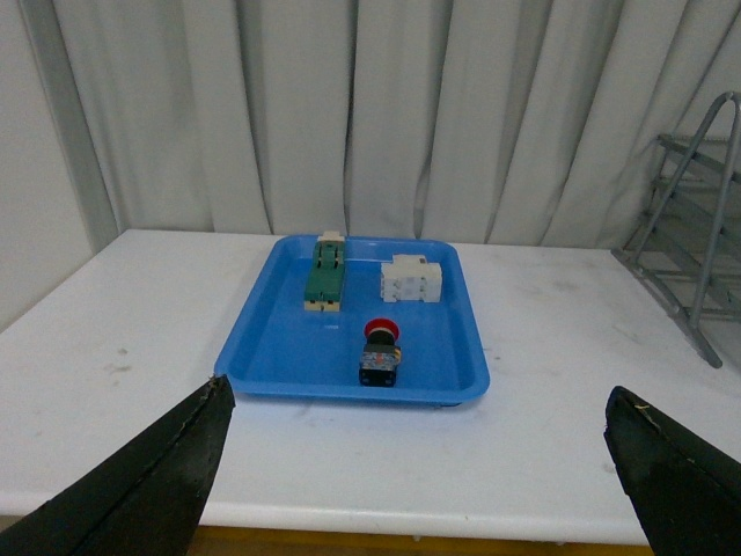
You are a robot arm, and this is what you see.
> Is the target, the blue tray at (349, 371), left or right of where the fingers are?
left
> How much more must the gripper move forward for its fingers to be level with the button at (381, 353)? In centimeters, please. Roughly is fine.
about 29 cm
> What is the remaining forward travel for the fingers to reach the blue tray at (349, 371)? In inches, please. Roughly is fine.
about 12 in
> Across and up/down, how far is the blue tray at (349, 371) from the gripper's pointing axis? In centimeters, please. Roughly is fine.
3 cm to the left and 25 cm down
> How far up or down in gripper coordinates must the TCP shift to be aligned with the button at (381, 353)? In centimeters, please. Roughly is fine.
22 cm down
